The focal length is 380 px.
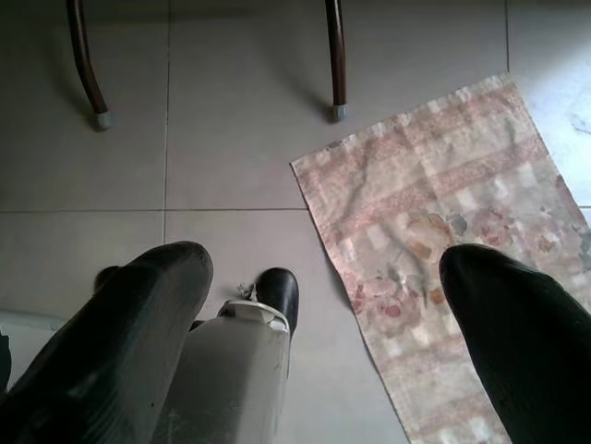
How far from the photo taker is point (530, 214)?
1.967 feet

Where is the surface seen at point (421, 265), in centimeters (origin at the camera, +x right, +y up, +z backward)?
(20.7, -8.2, -60.7)

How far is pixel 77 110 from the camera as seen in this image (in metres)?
0.685

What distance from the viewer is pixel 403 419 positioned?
588 mm

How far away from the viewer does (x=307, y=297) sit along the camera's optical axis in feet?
2.026

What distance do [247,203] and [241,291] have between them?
0.151 m

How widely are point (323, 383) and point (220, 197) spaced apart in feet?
1.161

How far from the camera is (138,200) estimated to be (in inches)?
26.00

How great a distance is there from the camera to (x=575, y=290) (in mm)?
580

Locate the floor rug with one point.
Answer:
(444, 240)

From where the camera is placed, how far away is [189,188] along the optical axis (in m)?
0.652

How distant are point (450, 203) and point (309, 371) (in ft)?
1.179

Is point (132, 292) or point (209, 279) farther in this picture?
point (209, 279)

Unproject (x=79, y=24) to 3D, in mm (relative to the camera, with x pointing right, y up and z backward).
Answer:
(-330, 292, -571)

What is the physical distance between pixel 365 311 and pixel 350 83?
0.385 m

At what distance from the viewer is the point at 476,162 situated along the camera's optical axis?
615 mm

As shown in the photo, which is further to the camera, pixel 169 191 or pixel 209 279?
pixel 169 191
